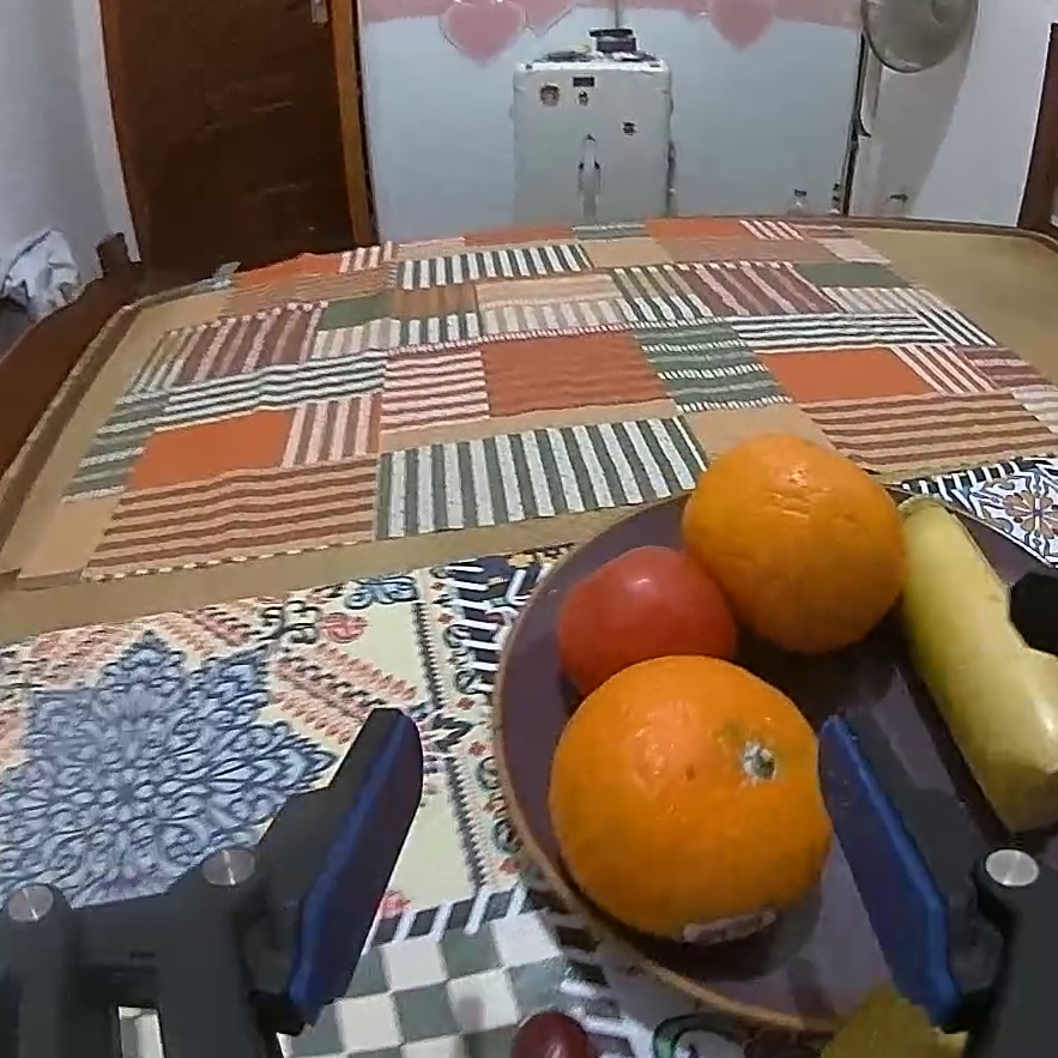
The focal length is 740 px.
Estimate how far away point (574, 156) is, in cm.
153.5
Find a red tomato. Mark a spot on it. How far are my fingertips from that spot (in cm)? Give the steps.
Where the fingertips would meet: at (622, 726), depth ≈ 13.1 cm
Red tomato: at (652, 599), depth ≈ 18.5 cm
Forward = object depth − fingertip depth = 18.5 − 13.1 = 5.4 cm
Right of the fingertips ≈ 0.7 cm
Down from the fingertips ≈ -1.8 cm
Distance = √(forward² + right² + down²) = √(5.4² + 0.7² + (-1.8)²) = 5.7 cm
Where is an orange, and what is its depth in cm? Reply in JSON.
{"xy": [684, 794], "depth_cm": 13.0}
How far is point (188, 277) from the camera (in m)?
2.254
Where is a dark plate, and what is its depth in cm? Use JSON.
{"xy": [811, 967], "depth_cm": 14.1}
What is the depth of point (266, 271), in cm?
107.4
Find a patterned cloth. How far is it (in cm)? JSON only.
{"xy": [366, 394], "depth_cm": 74.5}
